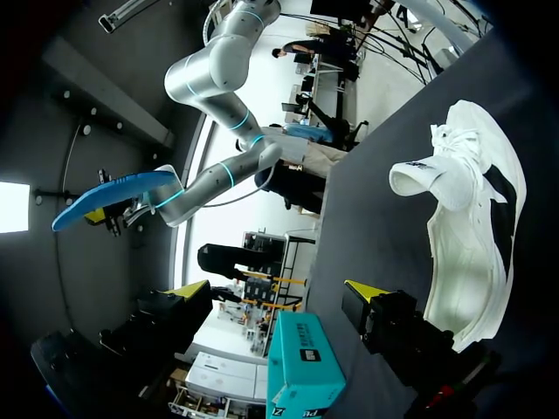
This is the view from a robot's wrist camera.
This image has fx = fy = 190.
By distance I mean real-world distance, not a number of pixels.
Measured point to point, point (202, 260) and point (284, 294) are 183.2 centimetres apart.
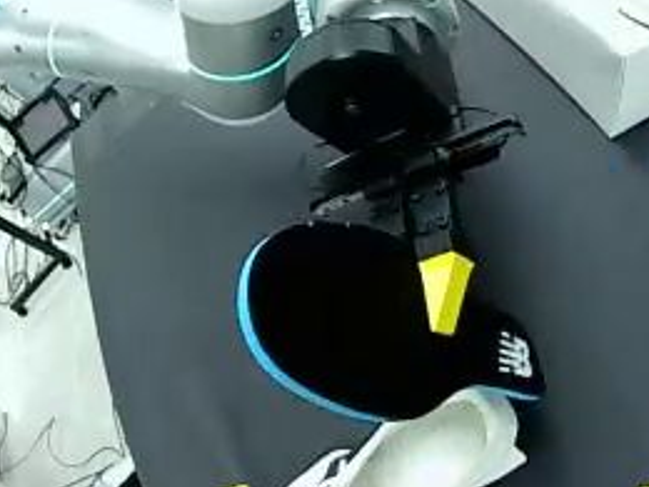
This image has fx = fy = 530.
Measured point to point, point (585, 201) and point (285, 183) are 35.3 centimetres apart.
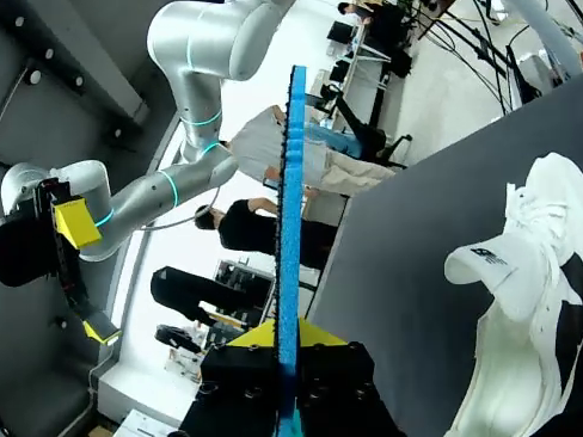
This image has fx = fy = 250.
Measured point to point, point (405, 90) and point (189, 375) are 494.6 centimetres apart.
